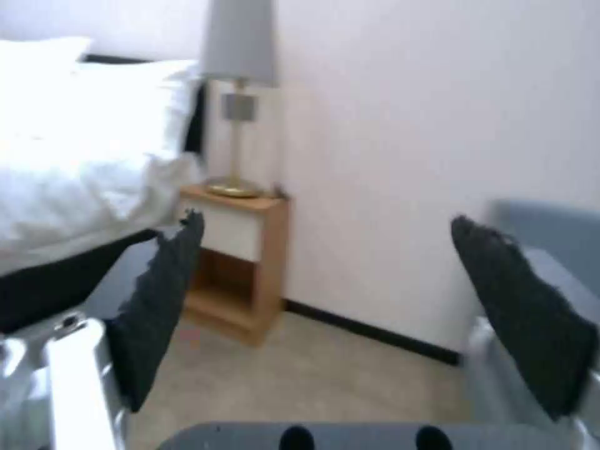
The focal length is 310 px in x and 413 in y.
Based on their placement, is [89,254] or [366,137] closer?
[89,254]

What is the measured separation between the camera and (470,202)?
122.1 centimetres

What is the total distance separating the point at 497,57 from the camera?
113.1 centimetres

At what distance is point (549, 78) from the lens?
3.568 feet

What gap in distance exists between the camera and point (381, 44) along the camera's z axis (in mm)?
1255

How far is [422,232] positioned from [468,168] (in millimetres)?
258

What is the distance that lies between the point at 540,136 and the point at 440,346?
73.2 centimetres

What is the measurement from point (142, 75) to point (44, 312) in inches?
35.46

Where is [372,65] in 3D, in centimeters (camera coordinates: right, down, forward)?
(30.3, -50.4, 127.5)

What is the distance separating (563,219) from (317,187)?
0.903m

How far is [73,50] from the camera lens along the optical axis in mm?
1593

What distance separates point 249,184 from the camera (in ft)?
4.562

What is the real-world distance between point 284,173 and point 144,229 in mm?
638

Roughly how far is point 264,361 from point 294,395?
0.179 meters

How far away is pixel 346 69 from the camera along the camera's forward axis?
1312 millimetres

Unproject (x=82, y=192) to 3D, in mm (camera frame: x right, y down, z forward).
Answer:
(-641, -73, 888)

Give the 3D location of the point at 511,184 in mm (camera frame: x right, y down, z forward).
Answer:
(814, -118, 1168)

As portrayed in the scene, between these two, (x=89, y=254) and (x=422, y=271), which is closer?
(x=89, y=254)

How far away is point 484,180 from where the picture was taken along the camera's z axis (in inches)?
47.13

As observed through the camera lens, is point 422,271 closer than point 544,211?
No

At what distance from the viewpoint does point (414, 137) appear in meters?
1.261
